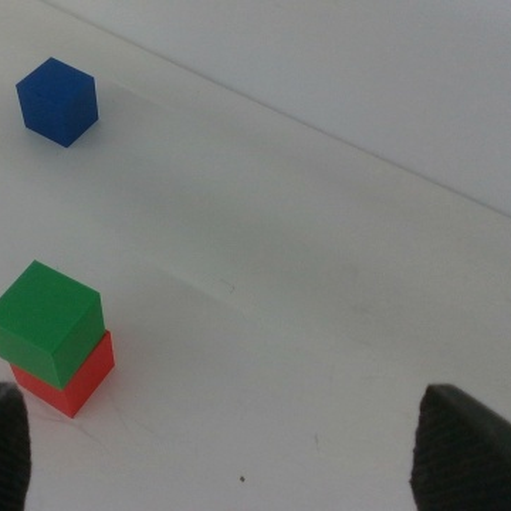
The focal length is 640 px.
Prompt: Along the approach direction, how far is the red cube at [74, 385] past the fingertips? In cm, please. Reply in plain English.
Response: Something like 27.0 cm.

Prompt: Measure the gap from the fingertips to the green cube at [43, 320]. In cm, please. Reply in plain English.
Response: roughly 28.3 cm

Prompt: To center the gripper on the red cube at [74, 385], go left or right? Reply in plain English.
Response: That's left.

